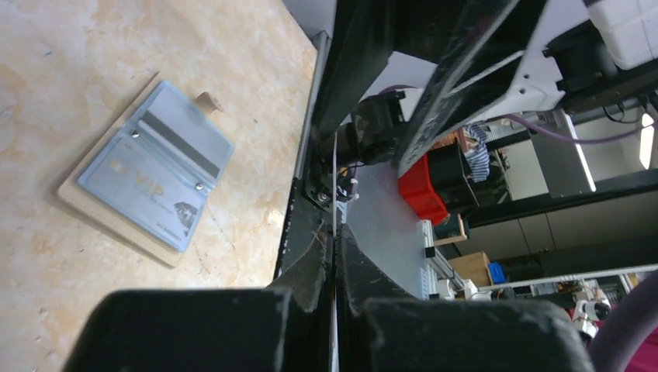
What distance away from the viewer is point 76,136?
24.3 cm

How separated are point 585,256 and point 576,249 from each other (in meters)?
0.10

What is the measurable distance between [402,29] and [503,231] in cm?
427.0

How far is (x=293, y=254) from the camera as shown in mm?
418

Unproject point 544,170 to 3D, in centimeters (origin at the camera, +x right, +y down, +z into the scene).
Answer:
(59.5, -4.2, 94.4)

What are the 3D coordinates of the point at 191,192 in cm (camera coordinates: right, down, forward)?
(-13.2, 0.6, 30.7)

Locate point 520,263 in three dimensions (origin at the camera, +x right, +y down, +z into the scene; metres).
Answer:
(2.206, 0.920, 3.954)

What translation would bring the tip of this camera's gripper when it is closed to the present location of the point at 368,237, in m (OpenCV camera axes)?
(0.061, 0.075, 0.464)

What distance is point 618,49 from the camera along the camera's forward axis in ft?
1.12

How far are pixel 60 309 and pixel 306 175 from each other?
32.0 centimetres

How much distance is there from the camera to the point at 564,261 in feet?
12.05

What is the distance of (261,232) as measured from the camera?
38.2 centimetres

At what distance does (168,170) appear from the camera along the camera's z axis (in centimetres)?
29.2

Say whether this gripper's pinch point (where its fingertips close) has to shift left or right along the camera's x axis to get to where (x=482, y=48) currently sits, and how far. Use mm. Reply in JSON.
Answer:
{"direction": "right", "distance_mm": 64}

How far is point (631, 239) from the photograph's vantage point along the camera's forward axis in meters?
3.41

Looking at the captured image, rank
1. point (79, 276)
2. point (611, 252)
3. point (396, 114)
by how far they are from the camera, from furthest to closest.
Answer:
point (611, 252) > point (396, 114) > point (79, 276)

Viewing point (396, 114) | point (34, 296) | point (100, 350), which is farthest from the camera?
point (396, 114)

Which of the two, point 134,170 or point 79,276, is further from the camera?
point 134,170

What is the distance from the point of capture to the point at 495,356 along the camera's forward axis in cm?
2.9

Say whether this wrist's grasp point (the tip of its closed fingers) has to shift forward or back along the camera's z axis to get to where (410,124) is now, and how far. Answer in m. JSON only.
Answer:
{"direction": "back", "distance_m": 0.018}

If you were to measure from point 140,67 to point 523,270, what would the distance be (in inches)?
174.74

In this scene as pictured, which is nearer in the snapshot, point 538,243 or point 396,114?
point 396,114

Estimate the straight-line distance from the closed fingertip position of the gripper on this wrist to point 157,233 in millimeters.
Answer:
181

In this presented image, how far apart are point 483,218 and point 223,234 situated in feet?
13.64

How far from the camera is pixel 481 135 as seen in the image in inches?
39.58

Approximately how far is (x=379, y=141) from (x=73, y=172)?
0.33m
